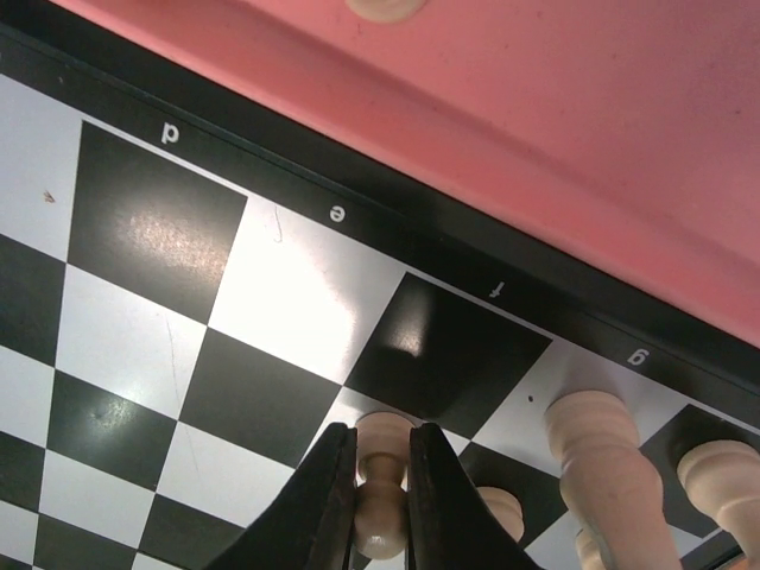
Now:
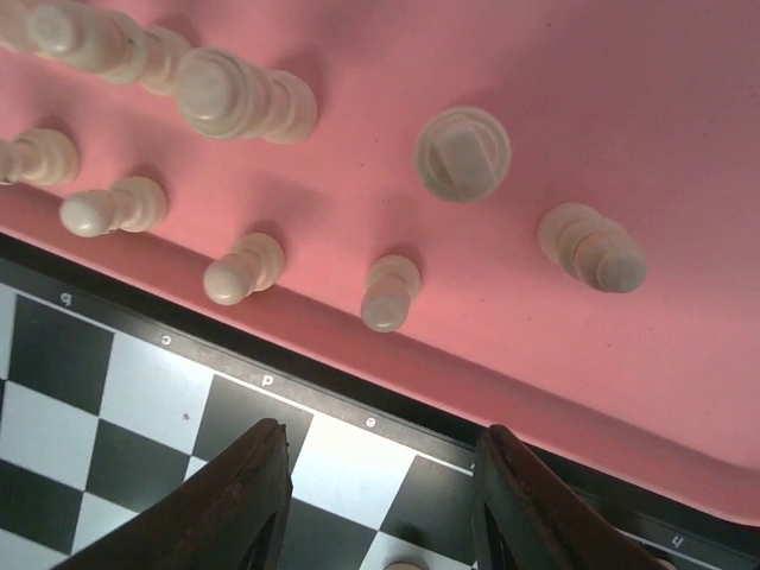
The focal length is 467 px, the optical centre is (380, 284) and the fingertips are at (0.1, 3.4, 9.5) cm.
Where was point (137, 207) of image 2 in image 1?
out of view
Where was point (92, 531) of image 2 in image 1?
out of view
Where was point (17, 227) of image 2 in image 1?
out of view
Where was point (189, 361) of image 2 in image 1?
[39, 95]
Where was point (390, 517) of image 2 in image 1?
[368, 351]
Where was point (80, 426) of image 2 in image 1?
out of view
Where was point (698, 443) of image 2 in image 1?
out of view
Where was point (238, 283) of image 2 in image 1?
out of view
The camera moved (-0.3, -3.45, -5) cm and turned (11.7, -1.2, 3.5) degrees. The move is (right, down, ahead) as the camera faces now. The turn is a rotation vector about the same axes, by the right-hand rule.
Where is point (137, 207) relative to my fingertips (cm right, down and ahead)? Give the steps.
Same point in image 1: out of view, so can't triangulate
Depth by eye: about 12.6 cm
Right of the camera = (x - centre x) * depth / focal length = (137 - 380) * 12.6 / 467 = -6.6 cm
Down from the camera = (y - centre y) * depth / focal length = (207 - 284) * 12.6 / 467 = -2.1 cm
Offset = (right, down, depth) - fingertips = (-6.6, -2.1, 12.6) - (0.1, 3.4, 9.5) = (-6.7, -5.5, 3.1) cm
Is that point where the fingertips would close? no
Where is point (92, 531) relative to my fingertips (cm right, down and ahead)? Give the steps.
Same point in image 1: out of view, so can't triangulate
Depth by eye: about 16.0 cm
Right of the camera: about -10.0 cm
Down from the camera: about 8.6 cm
Offset = (right, down, depth) - fingertips = (-10.0, 8.6, 16.0) - (0.1, 3.4, 9.5) = (-10.1, 5.2, 6.5) cm
Is that point where the fingertips would close? no
